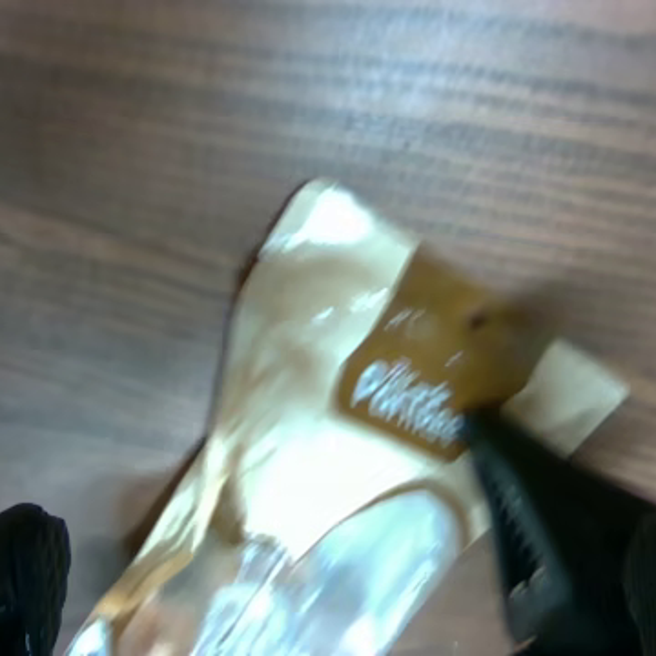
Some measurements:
Along the camera's viewing axis, the packet is 9.2 in out.
